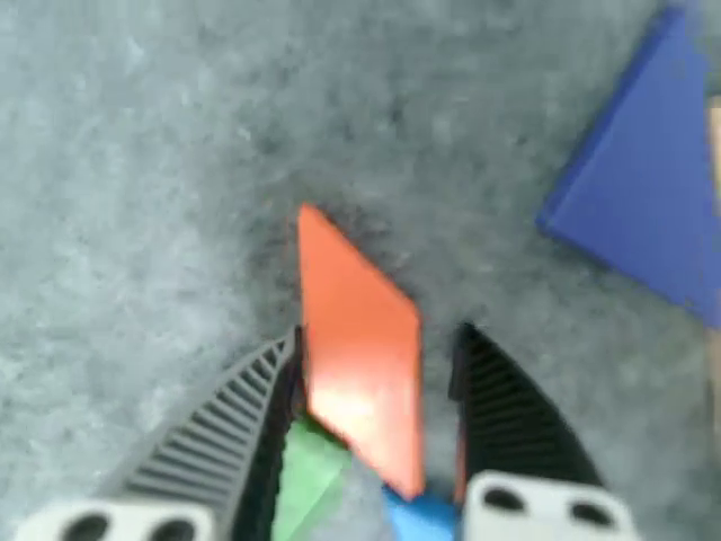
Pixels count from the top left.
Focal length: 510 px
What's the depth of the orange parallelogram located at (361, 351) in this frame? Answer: Estimated at 10.8 centimeters.
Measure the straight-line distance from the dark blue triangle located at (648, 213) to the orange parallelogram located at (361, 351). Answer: Around 6.2 centimeters, point to point.
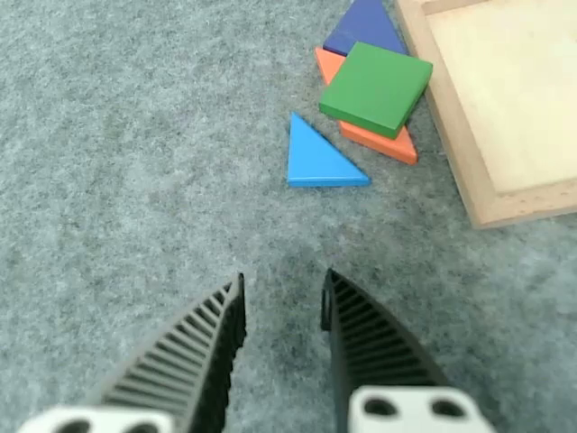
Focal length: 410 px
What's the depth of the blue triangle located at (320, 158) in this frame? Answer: Estimated at 16.2 centimeters.
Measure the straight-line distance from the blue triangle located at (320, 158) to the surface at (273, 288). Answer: Around 5.4 centimeters, point to point.
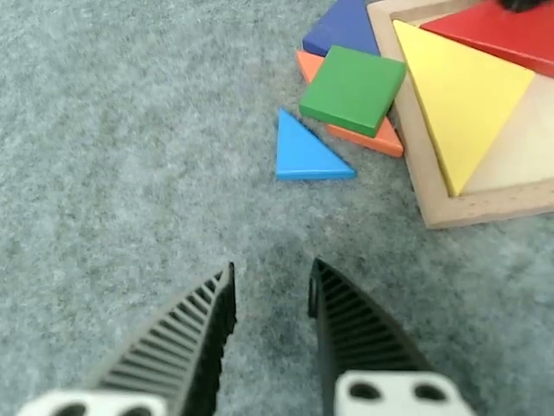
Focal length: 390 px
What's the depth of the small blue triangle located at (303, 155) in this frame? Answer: Estimated at 16.2 centimeters.
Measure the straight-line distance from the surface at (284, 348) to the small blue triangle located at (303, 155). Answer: Around 7.5 centimeters, point to point.
